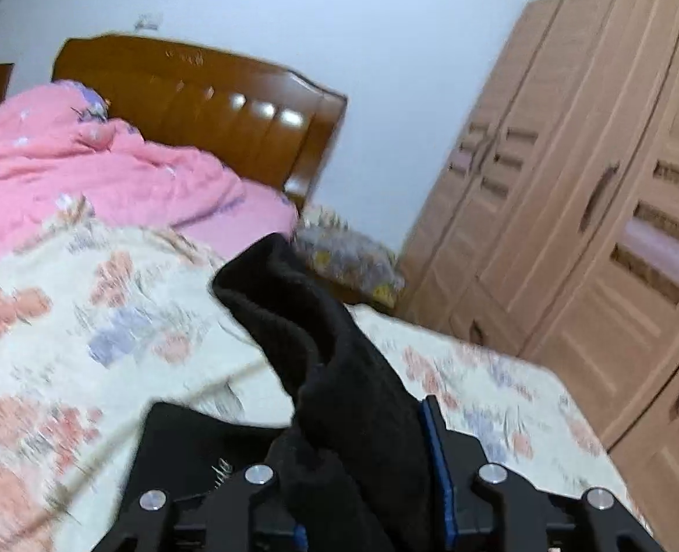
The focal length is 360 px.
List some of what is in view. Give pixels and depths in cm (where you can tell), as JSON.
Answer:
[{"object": "black pants", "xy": [334, 354]}, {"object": "tall wooden wardrobe", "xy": [672, 226], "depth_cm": 50.4}, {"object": "brown wooden headboard", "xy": [206, 92], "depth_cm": 149.8}, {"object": "pink quilt", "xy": [60, 168]}, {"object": "floral bedspread", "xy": [60, 343]}]

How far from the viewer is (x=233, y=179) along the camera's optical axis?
1.361 meters

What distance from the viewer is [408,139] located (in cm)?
175.3

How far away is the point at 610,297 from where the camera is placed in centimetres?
63.1

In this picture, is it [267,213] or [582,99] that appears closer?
[582,99]

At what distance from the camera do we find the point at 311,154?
5.502 feet

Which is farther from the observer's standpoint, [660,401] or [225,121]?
[225,121]

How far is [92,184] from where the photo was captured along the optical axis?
785mm

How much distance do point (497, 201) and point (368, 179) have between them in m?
0.789

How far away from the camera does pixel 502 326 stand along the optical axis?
0.974 meters

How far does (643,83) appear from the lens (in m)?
0.614

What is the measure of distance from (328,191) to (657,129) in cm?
152.6

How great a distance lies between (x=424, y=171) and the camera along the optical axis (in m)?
1.823

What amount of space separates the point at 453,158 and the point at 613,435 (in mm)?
1526

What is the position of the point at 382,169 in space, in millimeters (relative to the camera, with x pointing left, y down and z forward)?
(-212, -561, 1817)

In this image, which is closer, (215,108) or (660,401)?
(660,401)

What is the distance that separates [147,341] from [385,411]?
0.387 m

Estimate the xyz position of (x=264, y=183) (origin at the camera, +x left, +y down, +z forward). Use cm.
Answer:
(35.5, -43.4, 162.4)
